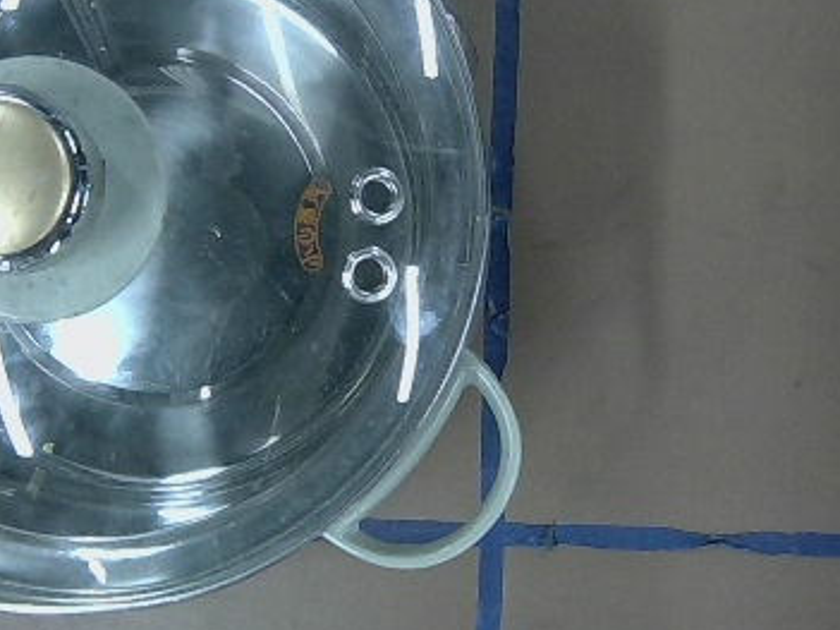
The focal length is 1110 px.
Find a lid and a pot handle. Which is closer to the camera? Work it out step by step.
Lid: at (75, 195), depth ≈ 26.2 cm
Pot handle: at (348, 535), depth ≈ 34.2 cm
Comparison: 26.2 < 34.2
Answer: lid
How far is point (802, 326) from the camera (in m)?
0.453
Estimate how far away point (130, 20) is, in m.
0.399
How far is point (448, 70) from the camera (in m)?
0.323
